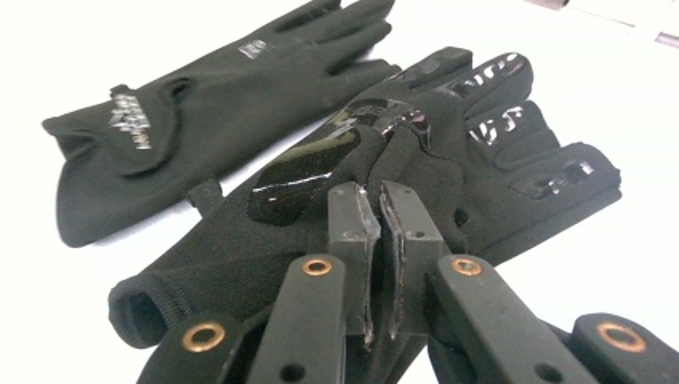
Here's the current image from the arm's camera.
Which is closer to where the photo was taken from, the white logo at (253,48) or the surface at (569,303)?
The surface at (569,303).
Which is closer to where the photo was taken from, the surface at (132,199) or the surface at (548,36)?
The surface at (132,199).
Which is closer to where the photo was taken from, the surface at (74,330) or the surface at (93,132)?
The surface at (74,330).
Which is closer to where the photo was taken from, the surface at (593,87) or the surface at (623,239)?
The surface at (623,239).
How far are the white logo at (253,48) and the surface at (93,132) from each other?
94 millimeters.
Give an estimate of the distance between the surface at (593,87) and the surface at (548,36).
47 millimeters.
